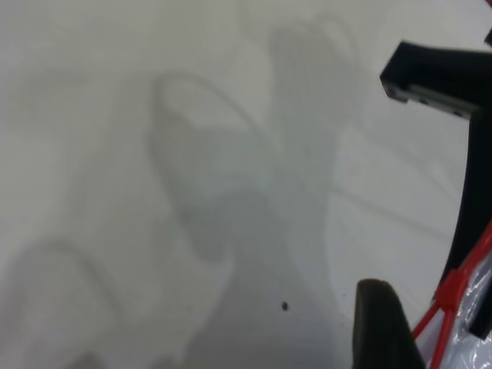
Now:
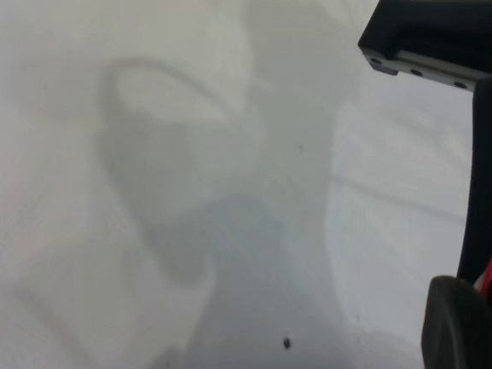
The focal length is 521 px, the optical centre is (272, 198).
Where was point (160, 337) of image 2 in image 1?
[190, 300]
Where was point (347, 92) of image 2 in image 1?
[349, 117]
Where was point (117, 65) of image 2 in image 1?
[166, 77]
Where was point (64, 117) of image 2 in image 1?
[124, 115]
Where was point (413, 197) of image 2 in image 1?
[399, 211]
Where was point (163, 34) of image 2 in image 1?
[204, 55]
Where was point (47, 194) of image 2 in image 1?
[110, 176]
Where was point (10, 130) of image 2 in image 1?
[83, 122]
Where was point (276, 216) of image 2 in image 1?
[286, 214]
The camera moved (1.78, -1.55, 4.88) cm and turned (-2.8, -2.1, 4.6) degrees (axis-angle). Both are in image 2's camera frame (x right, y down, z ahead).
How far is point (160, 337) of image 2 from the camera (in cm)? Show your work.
Same point in image 1: (190, 300)
Lens distortion: small
With the camera's turn undone = (190, 300) rotated by (2.8, 2.1, -4.6) degrees = (217, 279)
Parallax in y = 279 - 337 = -58 px
Pixels from centre = 279 - 198 = 81 px
Depth = (focal length · move down - pixels from centre · move ahead) / parallax = (521 · (-1.55) - 81 · 4.88) / (-58) = (-807.55 - 395.28) / (-58) = -1202.83 / (-58) = 20.7 cm
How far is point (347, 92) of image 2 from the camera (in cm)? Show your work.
Same point in image 1: (349, 117)
Lens distortion: small
With the camera's turn undone = (349, 117) rotated by (2.8, 2.1, -4.6) degrees = (362, 83)
Parallax in x = 362 - 347 = 15 px
Pixels from centre = 362 - 272 = 90 px
Depth = (focal length · move right - pixels from centre · move ahead) / parallax = (521 · 1.78 - 90 · 4.88) / 15 = (927.38 - 439.2) / 15 = 488.18 / 15 = 32.5 cm
